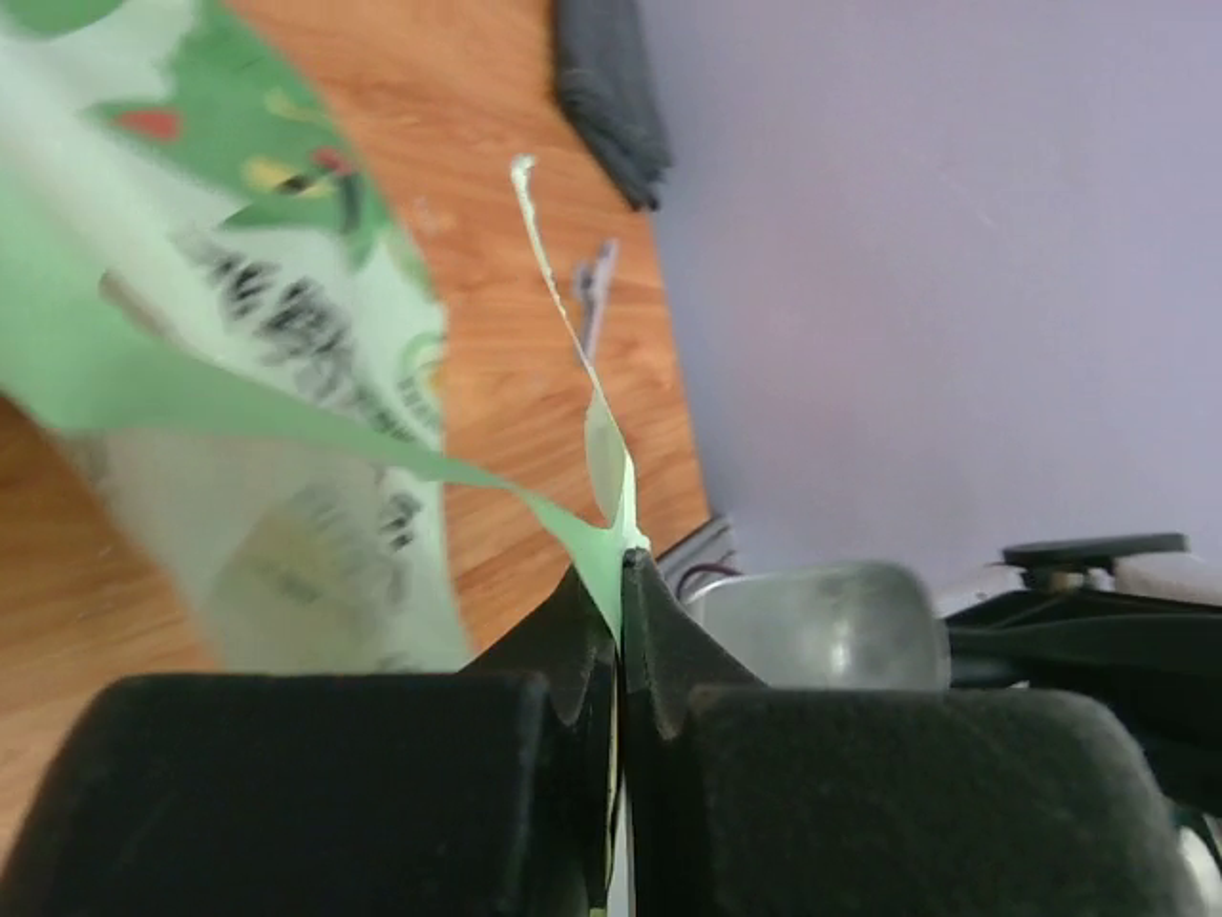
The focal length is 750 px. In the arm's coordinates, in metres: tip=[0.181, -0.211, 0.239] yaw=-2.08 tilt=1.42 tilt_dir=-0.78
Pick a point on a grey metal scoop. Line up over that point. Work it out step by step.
Grey metal scoop: at (842, 625)
Spot straight below the gripper: (32, 629)
Offset right in the picture ~ 0.149 m
Offset up in the picture ~ 0.011 m
Picture right, in the arm's axes = (cos(yaw), sin(yaw)) = (cos(-2.08), sin(-2.08)) = (-0.487, -0.873)
Picture up, in the arm's axes = (-sin(yaw), cos(yaw)) = (0.873, -0.487)
Move = offset right * picture right + offset up * picture up = 0.149 * (-0.487, -0.873) + 0.011 * (0.873, -0.487) = (-0.063, -0.135) m
Target = tip + move = (0.181, -0.211) + (-0.063, -0.135) = (0.118, -0.346) m
Distance to move = sqrt((-0.063)**2 + (-0.135)**2) = 0.149 m
Lined up before moving (within 0.02 m)? 0.149 >= 0.02, so no
